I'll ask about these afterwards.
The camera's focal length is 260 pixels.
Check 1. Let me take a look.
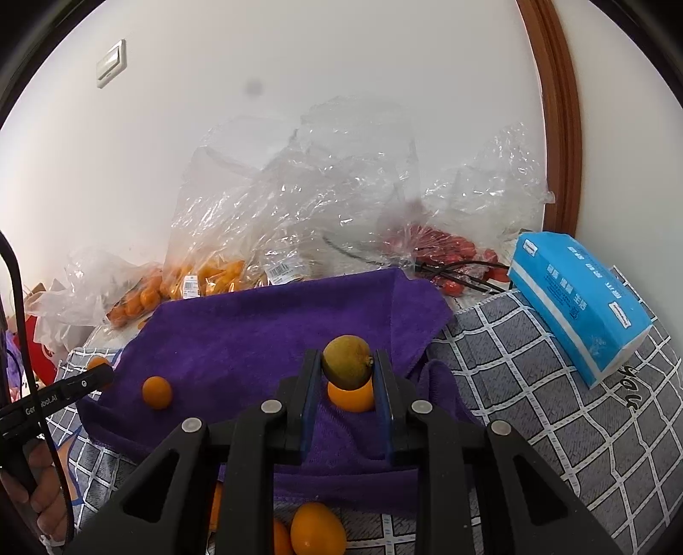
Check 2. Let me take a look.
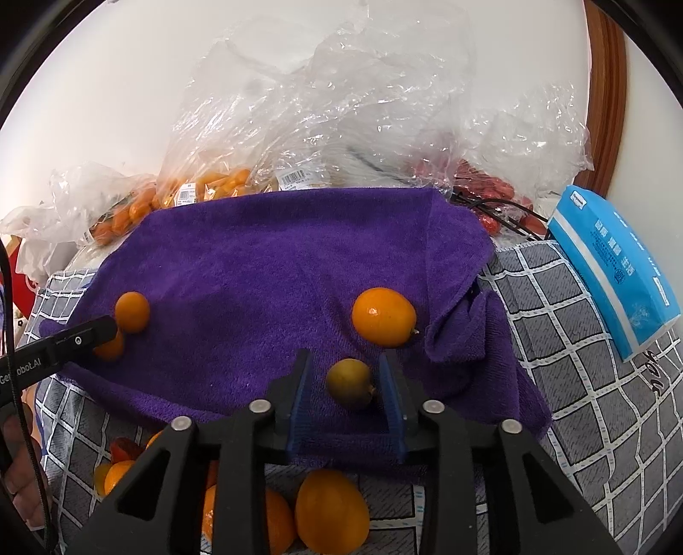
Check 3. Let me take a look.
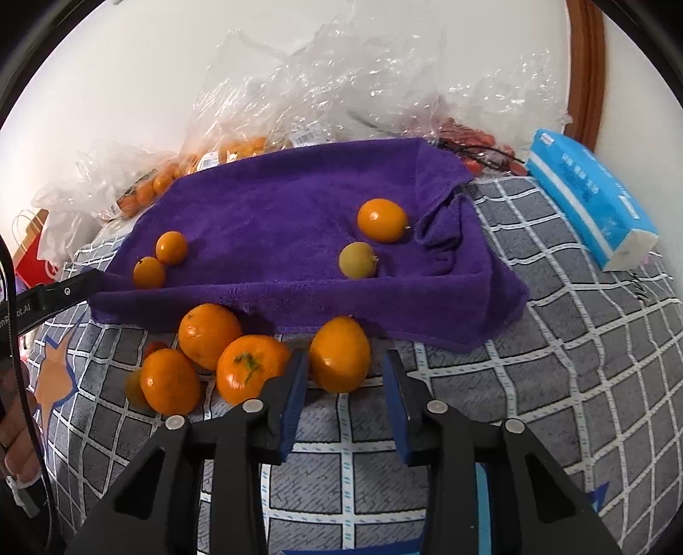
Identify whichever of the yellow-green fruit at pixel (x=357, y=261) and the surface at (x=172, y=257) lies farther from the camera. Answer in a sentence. As for the yellow-green fruit at pixel (x=357, y=261) and the surface at (x=172, y=257), the farther away is the surface at (x=172, y=257).
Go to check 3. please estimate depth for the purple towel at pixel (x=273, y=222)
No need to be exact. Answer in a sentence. The depth of the purple towel at pixel (x=273, y=222) is 23 cm.
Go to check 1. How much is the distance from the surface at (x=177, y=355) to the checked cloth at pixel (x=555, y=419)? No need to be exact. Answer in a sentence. The actual distance between the surface at (x=177, y=355) and the checked cloth at pixel (x=555, y=419) is close to 37 cm.
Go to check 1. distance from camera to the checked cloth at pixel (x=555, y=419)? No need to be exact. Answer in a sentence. From where the picture was taken, the checked cloth at pixel (x=555, y=419) is about 13 cm away.
